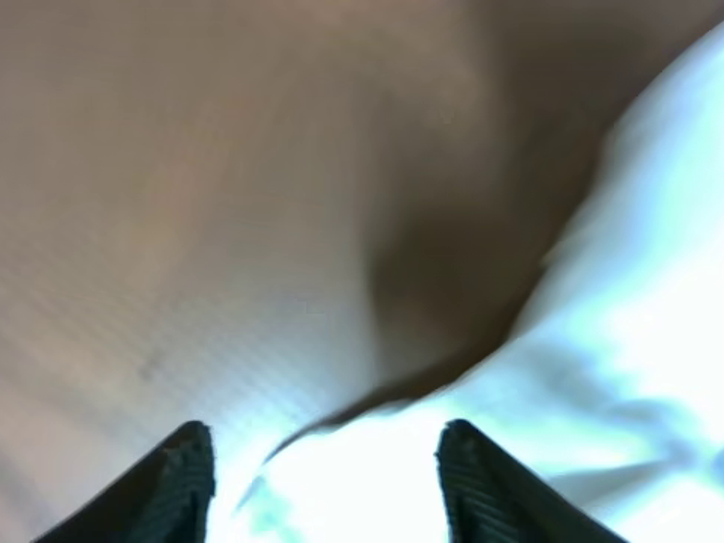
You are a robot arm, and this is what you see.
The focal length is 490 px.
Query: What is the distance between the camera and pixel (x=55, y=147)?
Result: 20.9 cm.
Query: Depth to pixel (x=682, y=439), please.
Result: 19.0 cm.
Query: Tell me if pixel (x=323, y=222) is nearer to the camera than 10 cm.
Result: No.
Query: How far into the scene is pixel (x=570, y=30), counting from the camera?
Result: 20.4 cm.
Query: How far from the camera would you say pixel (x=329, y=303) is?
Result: 20.1 cm.
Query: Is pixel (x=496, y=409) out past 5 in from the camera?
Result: Yes.
